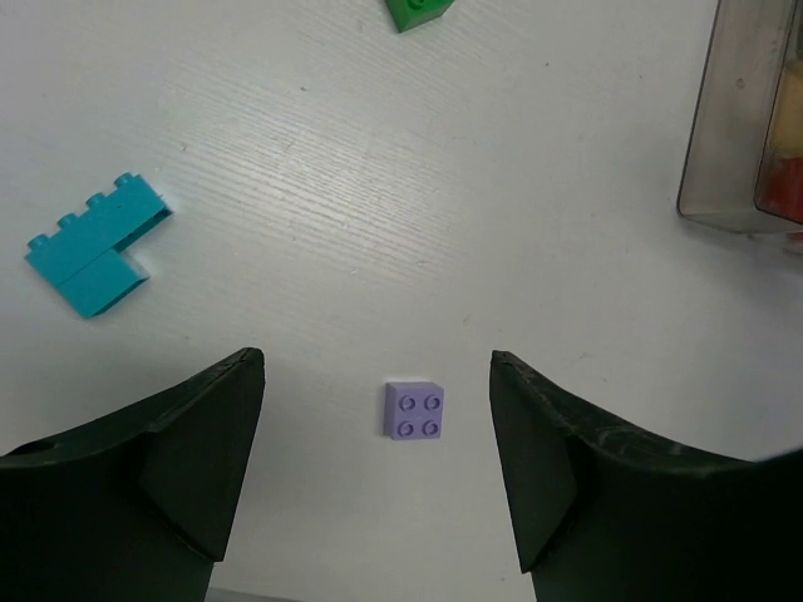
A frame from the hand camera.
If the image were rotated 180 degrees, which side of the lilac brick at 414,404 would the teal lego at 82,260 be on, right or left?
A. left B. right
B.
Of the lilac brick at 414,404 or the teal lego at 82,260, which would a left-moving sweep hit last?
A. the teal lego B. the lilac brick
A.
